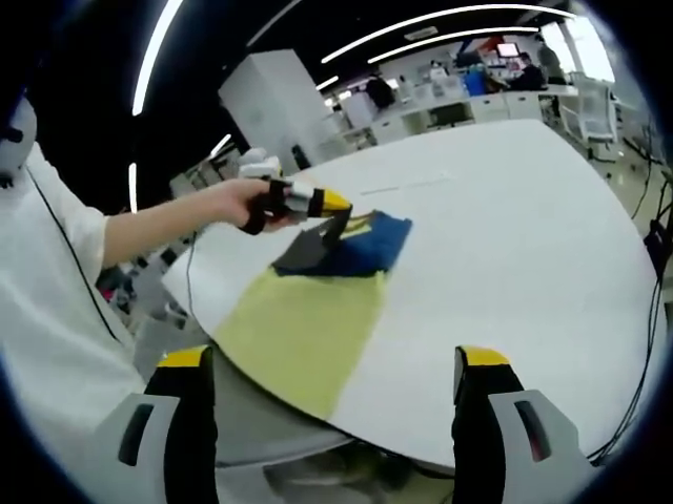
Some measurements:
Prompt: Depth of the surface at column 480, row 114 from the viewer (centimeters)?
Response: 152.9 centimeters.

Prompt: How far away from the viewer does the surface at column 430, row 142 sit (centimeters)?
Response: 79.9 centimeters.

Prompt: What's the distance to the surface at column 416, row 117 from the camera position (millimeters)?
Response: 2443 millimeters.

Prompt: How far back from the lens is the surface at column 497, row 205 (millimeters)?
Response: 341 millimeters.

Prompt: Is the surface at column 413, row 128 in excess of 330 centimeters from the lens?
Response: No.

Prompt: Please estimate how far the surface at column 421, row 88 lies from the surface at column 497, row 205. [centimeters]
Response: 221.7 centimeters.

